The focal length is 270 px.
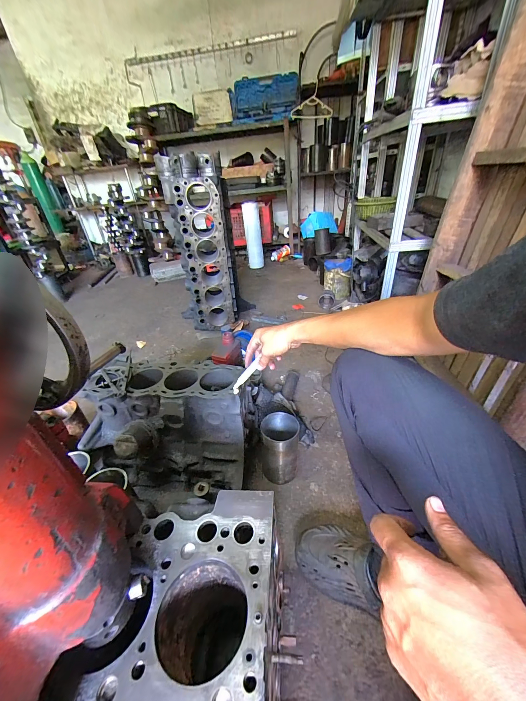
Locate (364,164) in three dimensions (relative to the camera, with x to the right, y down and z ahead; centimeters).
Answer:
(52.4, -96.3, 141.4)

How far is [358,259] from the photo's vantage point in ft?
4.83

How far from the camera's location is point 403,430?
1.228 feet

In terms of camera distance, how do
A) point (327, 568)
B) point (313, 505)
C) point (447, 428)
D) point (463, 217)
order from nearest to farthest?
point (447, 428), point (327, 568), point (313, 505), point (463, 217)

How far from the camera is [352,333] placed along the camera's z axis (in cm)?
43.1

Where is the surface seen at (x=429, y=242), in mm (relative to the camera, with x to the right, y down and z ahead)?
(599, -389, 983)

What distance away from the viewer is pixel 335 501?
2.205 feet

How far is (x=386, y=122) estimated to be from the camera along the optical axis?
980mm

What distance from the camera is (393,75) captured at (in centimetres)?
117.3

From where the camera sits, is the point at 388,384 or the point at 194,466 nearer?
the point at 388,384

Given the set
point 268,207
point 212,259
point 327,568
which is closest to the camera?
point 327,568

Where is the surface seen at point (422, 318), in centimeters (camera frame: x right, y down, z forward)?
(21.1, -4.2, 36.0)

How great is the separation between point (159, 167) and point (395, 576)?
4.689 feet

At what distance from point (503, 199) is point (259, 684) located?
1080 millimetres

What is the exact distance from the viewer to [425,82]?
762 mm

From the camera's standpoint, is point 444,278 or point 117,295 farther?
point 117,295

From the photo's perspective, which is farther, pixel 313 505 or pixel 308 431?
pixel 308 431

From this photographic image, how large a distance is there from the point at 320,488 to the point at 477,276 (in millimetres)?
604

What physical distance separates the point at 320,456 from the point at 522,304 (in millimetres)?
645

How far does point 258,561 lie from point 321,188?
266.2 centimetres

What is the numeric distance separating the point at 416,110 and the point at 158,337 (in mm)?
1367

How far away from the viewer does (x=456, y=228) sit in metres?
0.86

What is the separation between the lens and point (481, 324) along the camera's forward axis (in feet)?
0.90
